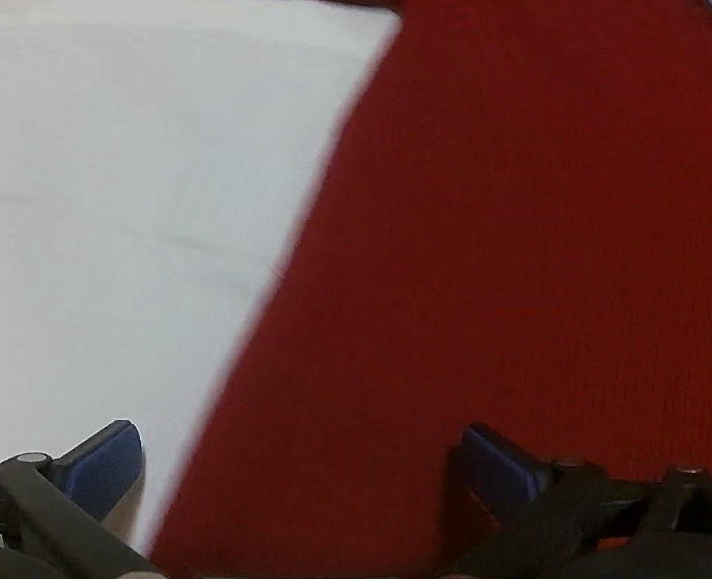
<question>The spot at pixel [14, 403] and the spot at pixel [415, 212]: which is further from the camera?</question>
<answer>spot at pixel [415, 212]</answer>
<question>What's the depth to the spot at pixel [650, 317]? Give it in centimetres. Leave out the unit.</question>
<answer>19.9</answer>
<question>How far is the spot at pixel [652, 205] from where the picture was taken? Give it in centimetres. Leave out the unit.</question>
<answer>23.3</answer>
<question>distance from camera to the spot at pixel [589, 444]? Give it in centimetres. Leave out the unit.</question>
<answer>16.7</answer>
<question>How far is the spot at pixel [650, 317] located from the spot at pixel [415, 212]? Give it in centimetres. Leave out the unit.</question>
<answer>10.7</answer>
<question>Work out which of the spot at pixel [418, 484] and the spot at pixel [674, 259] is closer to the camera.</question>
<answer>spot at pixel [418, 484]</answer>
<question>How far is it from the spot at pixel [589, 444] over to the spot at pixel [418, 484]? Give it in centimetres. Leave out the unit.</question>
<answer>6.3</answer>
